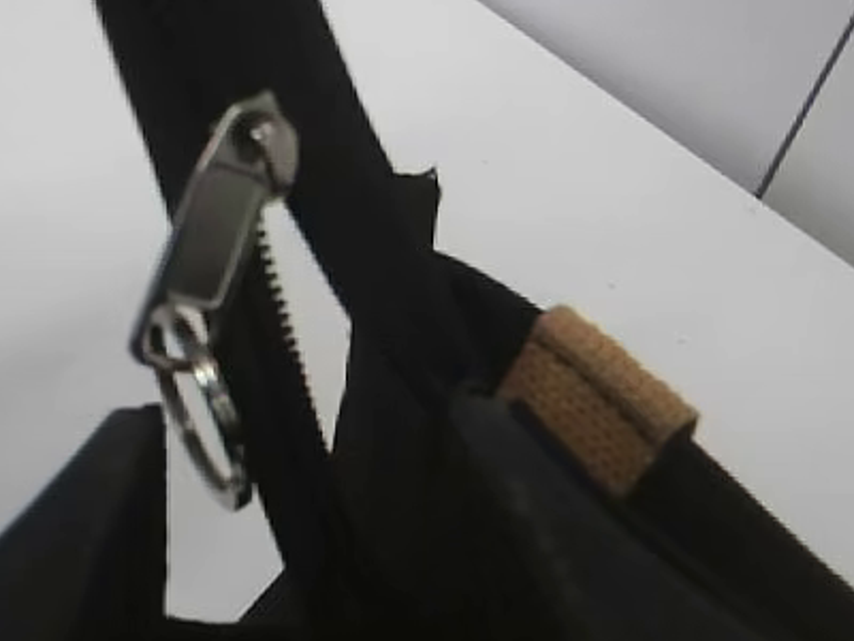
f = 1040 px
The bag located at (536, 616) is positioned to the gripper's right.
